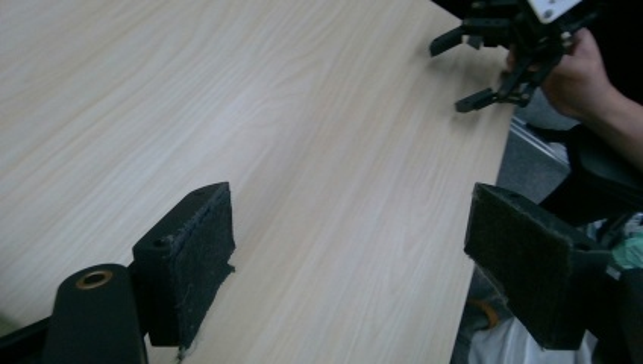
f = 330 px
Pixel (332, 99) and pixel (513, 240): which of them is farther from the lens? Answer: Pixel (332, 99)
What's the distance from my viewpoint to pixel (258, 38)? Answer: 14.1 inches
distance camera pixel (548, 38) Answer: 12.8 inches
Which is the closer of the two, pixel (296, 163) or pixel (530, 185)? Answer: Pixel (296, 163)
